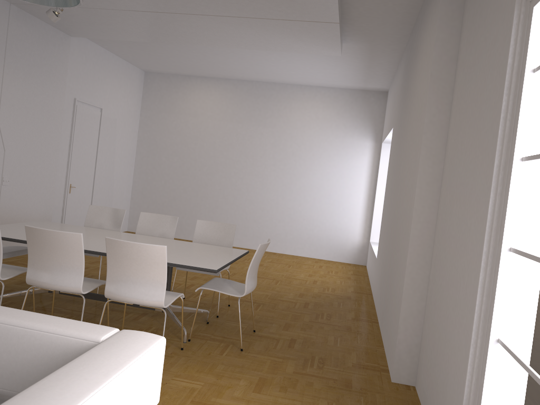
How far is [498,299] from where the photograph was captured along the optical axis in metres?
2.10

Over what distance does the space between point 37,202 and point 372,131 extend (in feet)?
20.2

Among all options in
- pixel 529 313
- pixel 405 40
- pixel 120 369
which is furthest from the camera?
pixel 405 40

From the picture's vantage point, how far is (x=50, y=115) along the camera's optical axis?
699 centimetres

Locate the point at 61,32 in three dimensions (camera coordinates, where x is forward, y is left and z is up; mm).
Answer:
(7016, 3122, 2405)

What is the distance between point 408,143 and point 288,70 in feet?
14.5

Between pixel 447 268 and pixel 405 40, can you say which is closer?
pixel 447 268

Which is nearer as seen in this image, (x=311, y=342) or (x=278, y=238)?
(x=311, y=342)

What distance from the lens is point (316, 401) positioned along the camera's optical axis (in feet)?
10.6

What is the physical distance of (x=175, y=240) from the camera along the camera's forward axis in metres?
4.97

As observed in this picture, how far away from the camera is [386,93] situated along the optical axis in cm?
932

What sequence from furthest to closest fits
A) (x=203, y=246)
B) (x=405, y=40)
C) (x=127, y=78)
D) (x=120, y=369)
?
(x=127, y=78), (x=405, y=40), (x=203, y=246), (x=120, y=369)

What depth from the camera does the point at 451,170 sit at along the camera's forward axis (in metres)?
3.32

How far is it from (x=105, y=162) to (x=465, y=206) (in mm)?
7608

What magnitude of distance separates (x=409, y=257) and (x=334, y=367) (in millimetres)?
1112

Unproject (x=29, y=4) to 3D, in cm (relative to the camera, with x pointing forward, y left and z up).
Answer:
(591, 304, 238)

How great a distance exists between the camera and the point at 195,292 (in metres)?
5.76

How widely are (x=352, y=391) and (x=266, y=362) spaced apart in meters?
0.73

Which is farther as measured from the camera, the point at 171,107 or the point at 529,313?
the point at 171,107

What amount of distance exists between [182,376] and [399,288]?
187cm

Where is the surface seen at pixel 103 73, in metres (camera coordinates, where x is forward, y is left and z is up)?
(8.56, 3.05, 2.18)

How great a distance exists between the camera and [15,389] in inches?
65.3

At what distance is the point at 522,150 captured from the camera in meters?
2.07
